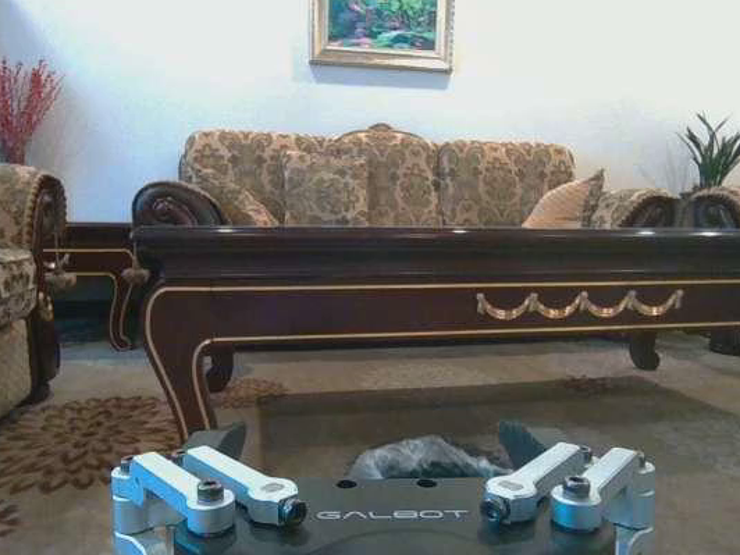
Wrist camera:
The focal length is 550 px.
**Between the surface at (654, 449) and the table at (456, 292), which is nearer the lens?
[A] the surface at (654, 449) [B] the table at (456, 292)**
[B]

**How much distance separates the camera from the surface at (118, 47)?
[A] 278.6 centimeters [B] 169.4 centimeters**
[A]

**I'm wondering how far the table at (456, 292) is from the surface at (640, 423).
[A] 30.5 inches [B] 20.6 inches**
[A]

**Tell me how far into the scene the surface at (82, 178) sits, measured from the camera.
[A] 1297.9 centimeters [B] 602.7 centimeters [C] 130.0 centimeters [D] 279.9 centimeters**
[D]

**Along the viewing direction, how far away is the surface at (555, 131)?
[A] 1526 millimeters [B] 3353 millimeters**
[B]

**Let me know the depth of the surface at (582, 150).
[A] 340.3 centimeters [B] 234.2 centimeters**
[A]

